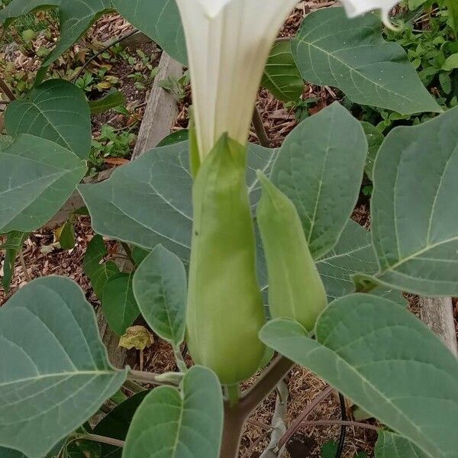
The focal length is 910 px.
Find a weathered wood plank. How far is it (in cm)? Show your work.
Position in the image: (159, 108)
Opposite edges: (136, 158), (173, 59)
Span in the image = √((173 - 136)² + (158 - 59)²) = 106 px
Real span ≈ 10.3 cm
Depth = focal length × real span / span in the image = 910 × 10.3 / 106 = 88.4 cm
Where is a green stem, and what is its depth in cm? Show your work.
Position in the image: (102, 440)
Opposite edges: (78, 436), (124, 443)
Span in the image = √((124 - 78)² + (443 - 436)²) = 47 px
Real span ≈ 2.2 cm
Depth = focal length × real span / span in the image = 910 × 2.2 / 47 = 42.6 cm
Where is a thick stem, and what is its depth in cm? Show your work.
Position in the image: (265, 384)
Opposite edges: (242, 411), (288, 359)
Span in the image = √((288 - 242)² + (411 - 359)²) = 69 px
Real span ≈ 2.6 cm
Depth = focal length × real span / span in the image = 910 × 2.6 / 69 = 34.3 cm
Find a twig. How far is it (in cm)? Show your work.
Position in the image: (340, 424)
Opposite edges: (302, 422), (379, 428)
Span in the image = √((379 - 302)² + (428 - 422)²) = 77 px
Real span ≈ 4.6 cm
Depth = focal length × real span / span in the image = 910 × 4.6 / 77 = 54.4 cm
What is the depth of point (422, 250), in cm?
34.9
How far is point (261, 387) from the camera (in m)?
0.341
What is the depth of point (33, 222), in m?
0.402
